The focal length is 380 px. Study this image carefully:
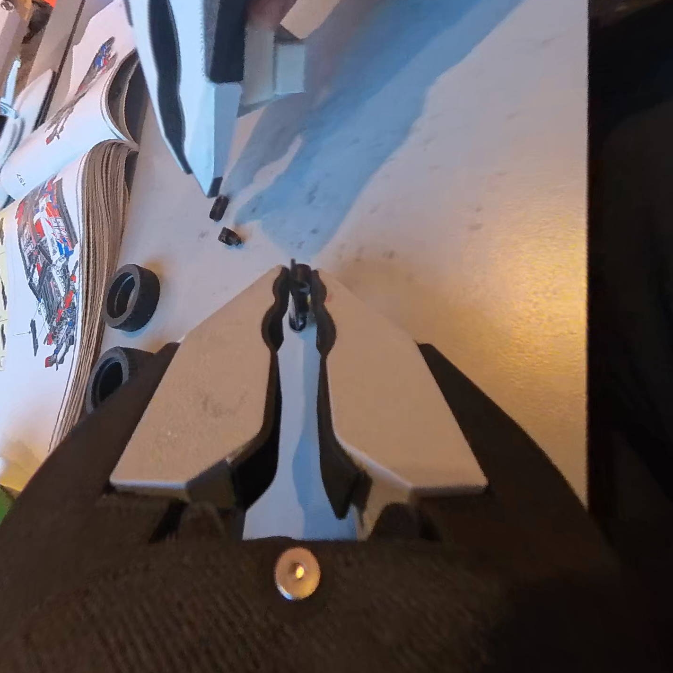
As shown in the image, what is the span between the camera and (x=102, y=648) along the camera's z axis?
44 mm

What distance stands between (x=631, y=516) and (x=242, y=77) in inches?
9.76

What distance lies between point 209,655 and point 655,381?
0.696 feet

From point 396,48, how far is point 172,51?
10.2 centimetres

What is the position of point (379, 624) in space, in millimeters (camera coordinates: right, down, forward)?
(5, 34, 49)

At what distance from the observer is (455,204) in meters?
0.142

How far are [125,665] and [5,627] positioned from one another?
0.061ft

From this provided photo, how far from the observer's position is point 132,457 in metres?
0.067

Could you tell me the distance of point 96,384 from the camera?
207 mm

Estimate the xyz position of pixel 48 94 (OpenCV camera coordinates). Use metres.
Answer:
(-0.404, -0.341, 0.468)

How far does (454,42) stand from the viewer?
155mm

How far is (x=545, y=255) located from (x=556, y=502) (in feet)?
0.270

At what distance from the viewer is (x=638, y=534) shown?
184mm

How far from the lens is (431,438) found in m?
0.076

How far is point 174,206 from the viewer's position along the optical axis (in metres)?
0.240

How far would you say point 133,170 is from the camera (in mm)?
282

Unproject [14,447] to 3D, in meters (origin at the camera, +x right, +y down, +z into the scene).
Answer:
(-0.237, 0.079, 0.265)
